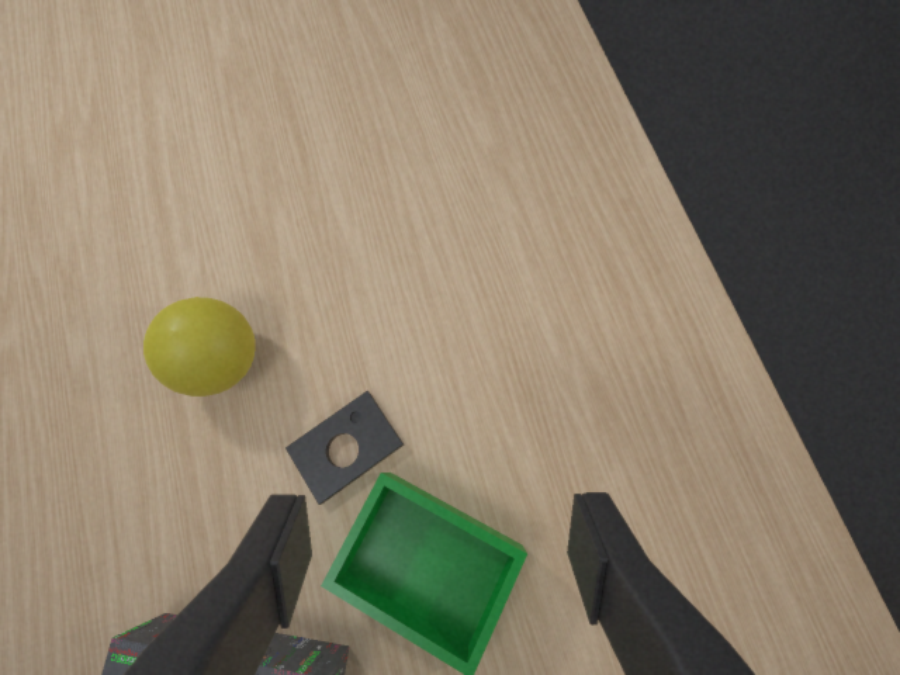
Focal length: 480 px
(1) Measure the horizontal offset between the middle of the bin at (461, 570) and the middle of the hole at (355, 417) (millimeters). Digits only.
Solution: 111
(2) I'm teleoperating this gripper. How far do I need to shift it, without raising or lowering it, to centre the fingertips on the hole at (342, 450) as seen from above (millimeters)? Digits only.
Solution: 92
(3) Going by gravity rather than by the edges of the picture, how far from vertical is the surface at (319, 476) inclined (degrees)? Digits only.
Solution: 90
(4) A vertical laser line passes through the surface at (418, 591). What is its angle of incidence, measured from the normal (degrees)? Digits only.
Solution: 0
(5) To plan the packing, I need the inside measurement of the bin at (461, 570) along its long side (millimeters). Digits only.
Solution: 93
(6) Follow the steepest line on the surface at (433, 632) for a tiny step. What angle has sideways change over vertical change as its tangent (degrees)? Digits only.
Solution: 1
